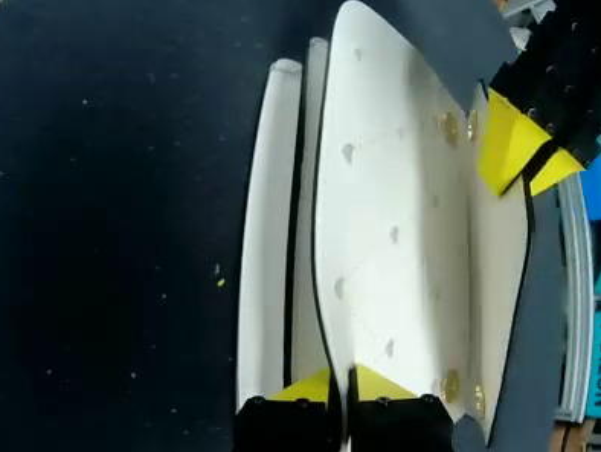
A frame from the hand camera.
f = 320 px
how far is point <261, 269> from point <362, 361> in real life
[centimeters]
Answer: 5.8 centimeters
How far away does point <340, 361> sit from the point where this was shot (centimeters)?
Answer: 10.3 centimeters
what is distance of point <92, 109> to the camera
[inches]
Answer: 4.5 inches
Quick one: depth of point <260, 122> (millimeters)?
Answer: 156 millimeters
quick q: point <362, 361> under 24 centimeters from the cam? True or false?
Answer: true
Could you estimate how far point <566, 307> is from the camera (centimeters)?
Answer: 71.1 centimeters
